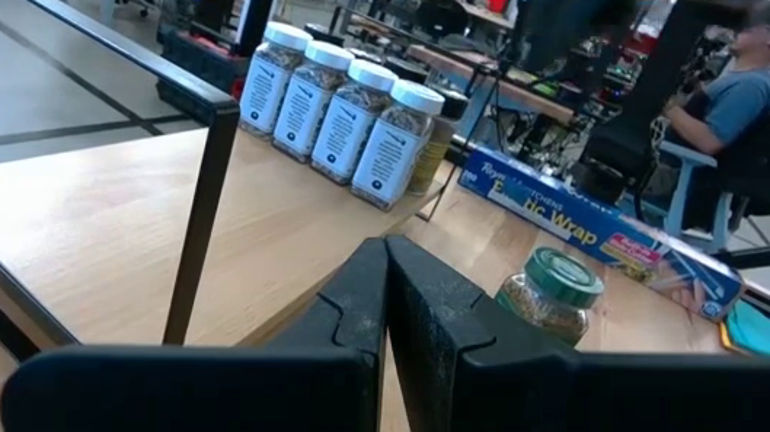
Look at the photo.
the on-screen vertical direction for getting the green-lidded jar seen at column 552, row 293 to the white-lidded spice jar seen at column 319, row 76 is up
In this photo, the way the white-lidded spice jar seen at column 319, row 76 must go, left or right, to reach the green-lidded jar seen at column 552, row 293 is right.
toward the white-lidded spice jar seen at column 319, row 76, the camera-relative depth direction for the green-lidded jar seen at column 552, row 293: farther
